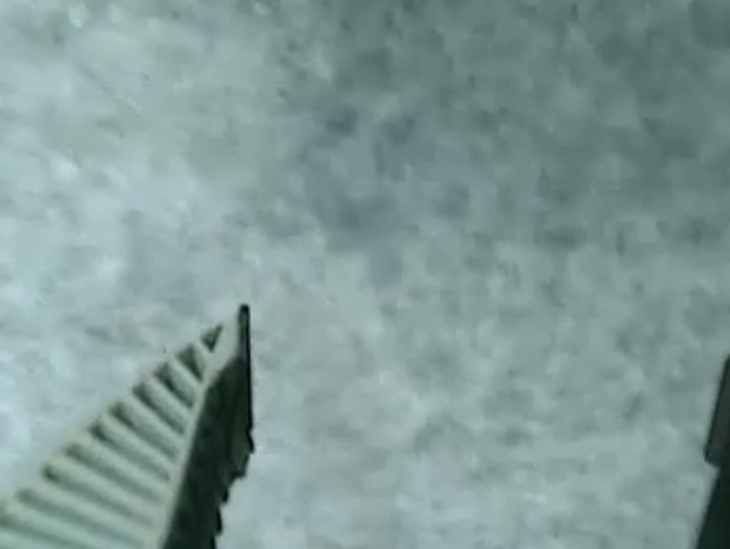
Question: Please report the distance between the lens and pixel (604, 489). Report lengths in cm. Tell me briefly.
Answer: From the lens, pixel (604, 489) is about 16.1 cm away.

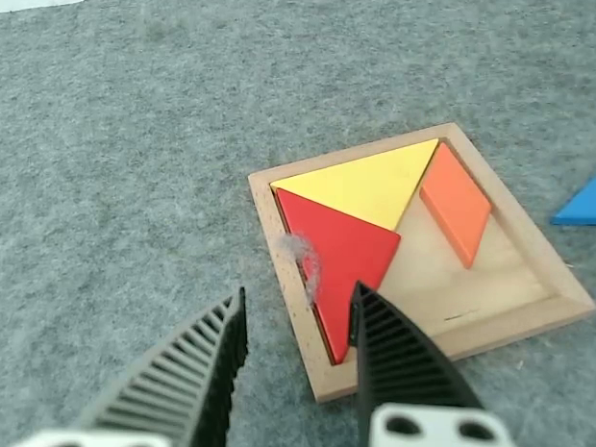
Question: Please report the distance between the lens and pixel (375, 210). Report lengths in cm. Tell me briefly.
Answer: From the lens, pixel (375, 210) is about 21.5 cm away.

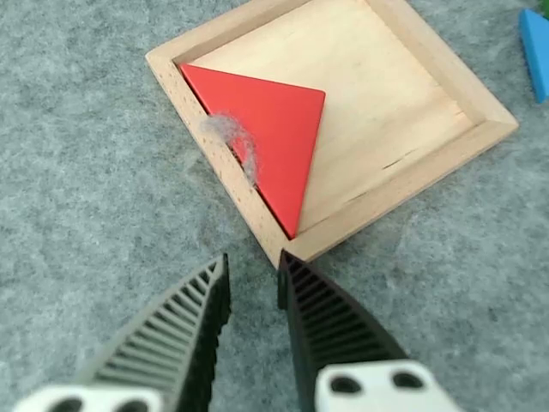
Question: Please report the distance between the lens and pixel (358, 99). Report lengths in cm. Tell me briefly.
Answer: From the lens, pixel (358, 99) is about 17.9 cm away.

